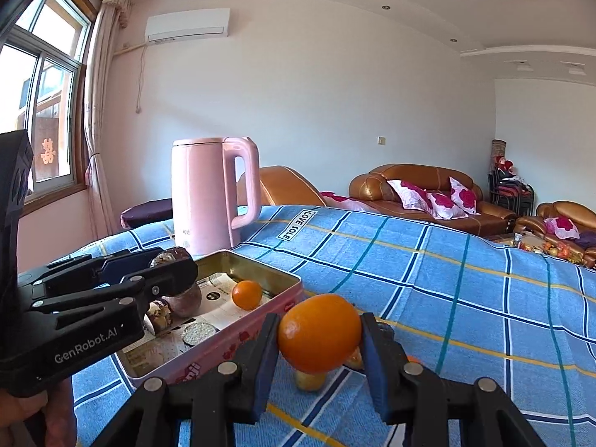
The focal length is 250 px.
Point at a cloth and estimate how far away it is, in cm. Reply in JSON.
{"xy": [474, 308], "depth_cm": 27.9}
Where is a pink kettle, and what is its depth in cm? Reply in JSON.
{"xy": [205, 206], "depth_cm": 42.1}
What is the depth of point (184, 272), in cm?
14.8
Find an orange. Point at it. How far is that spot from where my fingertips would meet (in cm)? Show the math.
Where the fingertips would meet: at (319, 323), depth ≈ 12.9 cm
Orange: at (320, 330), depth ≈ 10.1 cm
Ahead = object depth - fingertip depth = 10.1 - 12.9 = -2.8 cm
Right of the fingertips ≈ 0.0 cm
Down from the fingertips ≈ -0.5 cm
Distance = √(ahead² + right² + down²) = √((-2.8)² + 0.0² + (-0.5)²) = 2.8 cm
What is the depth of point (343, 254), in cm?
41.0
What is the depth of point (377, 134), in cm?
256.9
